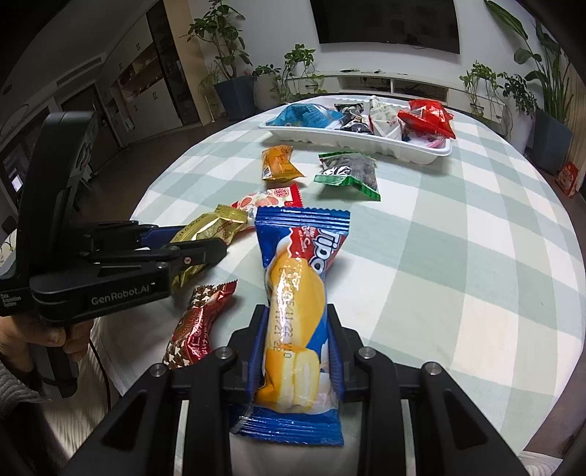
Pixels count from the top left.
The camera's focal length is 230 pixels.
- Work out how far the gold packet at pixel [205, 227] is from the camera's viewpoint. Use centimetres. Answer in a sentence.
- The gold packet at pixel [205, 227] lies at roughly 16.7 cm from the camera.
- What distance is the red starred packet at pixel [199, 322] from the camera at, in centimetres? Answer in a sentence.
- The distance from the camera to the red starred packet at pixel [199, 322] is 11.2 cm.
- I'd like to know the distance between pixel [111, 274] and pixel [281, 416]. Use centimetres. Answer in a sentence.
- The straight-line distance between pixel [111, 274] and pixel [281, 416] is 10.5 cm.
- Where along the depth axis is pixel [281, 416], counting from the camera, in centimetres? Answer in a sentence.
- Measured from the camera, pixel [281, 416] is 7.3 cm away.
